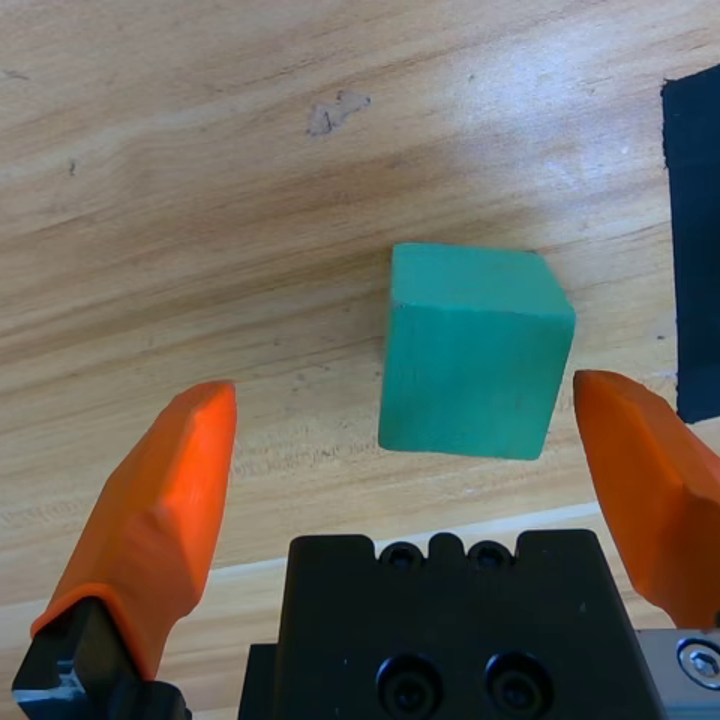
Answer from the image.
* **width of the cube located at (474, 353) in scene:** 4.0 centimeters.
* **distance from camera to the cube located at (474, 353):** 13.2 centimeters.
